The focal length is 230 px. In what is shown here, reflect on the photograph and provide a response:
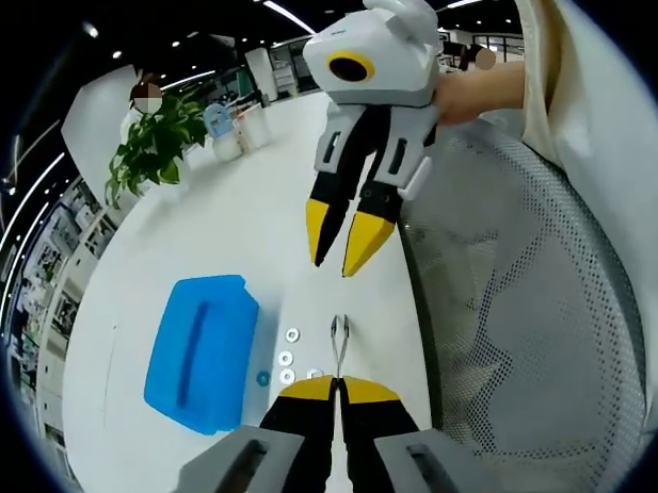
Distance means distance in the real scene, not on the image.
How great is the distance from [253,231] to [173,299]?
173 millimetres

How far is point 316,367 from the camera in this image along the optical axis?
19.6 cm

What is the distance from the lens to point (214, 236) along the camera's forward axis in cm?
38.4

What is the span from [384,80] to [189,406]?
1.165ft

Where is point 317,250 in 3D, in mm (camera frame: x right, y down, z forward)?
(-9, 3, 165)

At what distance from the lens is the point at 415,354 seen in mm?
182

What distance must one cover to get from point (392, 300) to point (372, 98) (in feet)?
0.625

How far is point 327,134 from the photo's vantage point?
0.158 m

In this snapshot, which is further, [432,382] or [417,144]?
[432,382]

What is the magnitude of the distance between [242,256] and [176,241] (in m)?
0.234

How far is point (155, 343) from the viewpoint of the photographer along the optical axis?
0.622 ft

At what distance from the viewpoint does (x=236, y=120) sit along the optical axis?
0.581m

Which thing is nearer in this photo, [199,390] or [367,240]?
[367,240]

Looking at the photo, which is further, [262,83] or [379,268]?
[262,83]

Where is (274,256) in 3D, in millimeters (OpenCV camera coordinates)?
(-76, 13, 309)

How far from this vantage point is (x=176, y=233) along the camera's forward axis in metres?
0.446

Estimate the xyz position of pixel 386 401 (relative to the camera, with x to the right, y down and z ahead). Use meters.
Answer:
(0.022, 0.061, 0.071)

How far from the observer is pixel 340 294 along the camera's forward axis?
9.66 inches

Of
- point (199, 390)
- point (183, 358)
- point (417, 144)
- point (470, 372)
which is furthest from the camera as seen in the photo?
point (183, 358)

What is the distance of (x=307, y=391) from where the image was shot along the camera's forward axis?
3.17 inches

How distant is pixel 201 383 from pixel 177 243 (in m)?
0.329

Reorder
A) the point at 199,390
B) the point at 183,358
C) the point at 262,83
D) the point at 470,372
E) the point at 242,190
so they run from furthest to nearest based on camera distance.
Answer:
1. the point at 262,83
2. the point at 242,190
3. the point at 183,358
4. the point at 199,390
5. the point at 470,372

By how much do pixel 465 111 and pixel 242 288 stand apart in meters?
0.272
